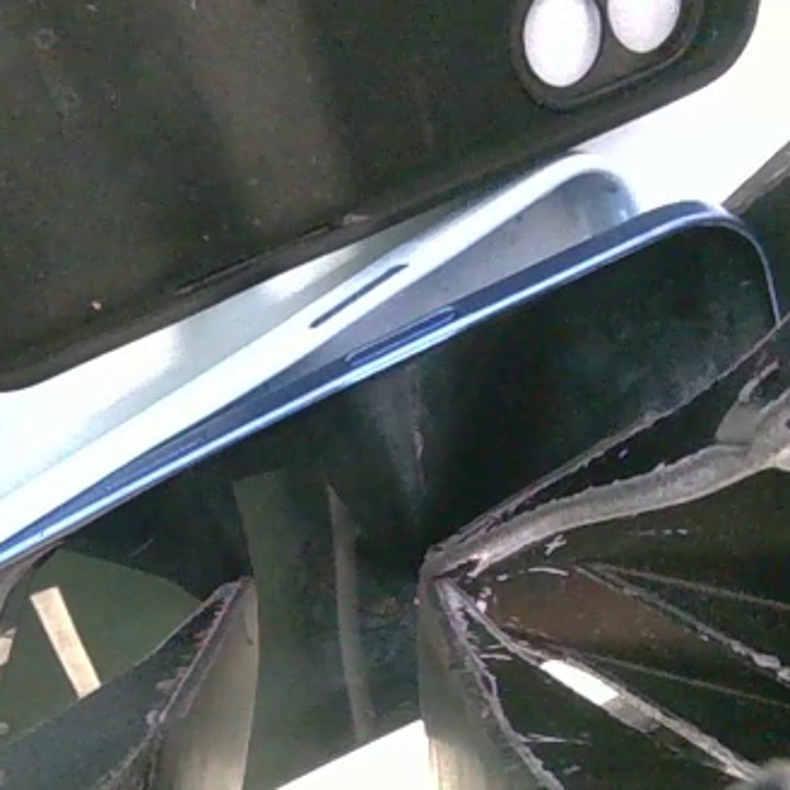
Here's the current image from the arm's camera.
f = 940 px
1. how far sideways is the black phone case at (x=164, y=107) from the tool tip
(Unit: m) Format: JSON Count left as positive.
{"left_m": 0.024}
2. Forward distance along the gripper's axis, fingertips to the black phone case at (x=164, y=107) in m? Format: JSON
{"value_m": 0.049}
